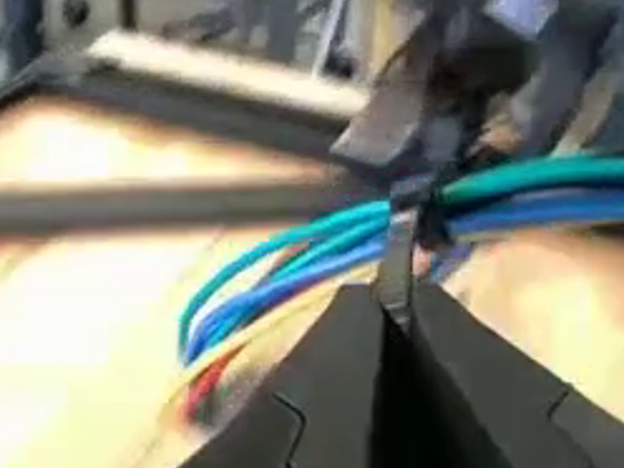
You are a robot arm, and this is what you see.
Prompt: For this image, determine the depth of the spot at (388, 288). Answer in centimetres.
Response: 10.4

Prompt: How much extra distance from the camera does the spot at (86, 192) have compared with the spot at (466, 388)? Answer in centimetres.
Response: 50.9

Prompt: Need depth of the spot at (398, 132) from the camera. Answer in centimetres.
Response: 67.5

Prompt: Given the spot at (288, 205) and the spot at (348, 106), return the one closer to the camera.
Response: spot at (288, 205)

